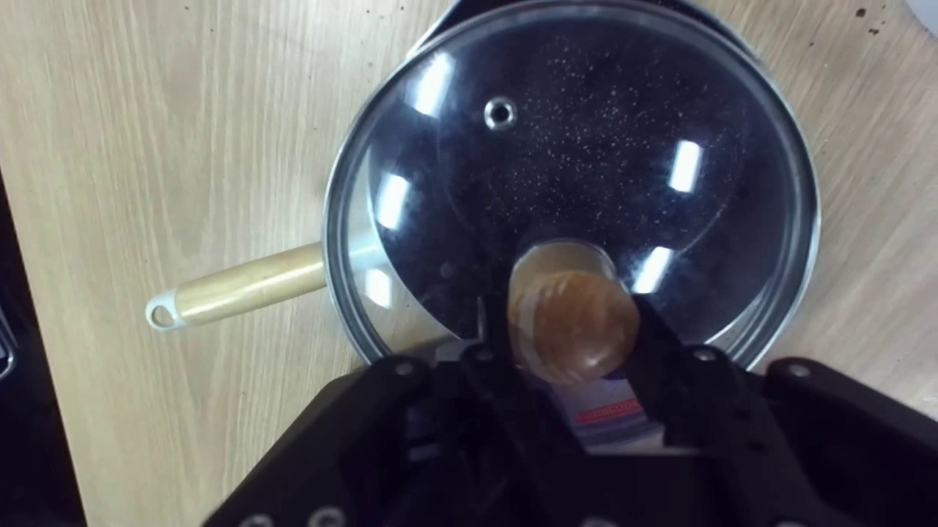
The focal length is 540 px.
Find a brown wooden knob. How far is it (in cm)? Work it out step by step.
Position in the image: (571, 309)
Edge pixels: (565, 271), (584, 380)
Size in pixels = sqrt((584 - 565)^2 + (380 - 271)^2) = 111 px
Actual size: about 3.2 cm
Depth = focal length * actual size / size in pixels = 540 * 3.2 / 111 = 15.6 cm
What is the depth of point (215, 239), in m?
0.38
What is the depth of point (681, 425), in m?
0.12
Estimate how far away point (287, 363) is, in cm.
41.9
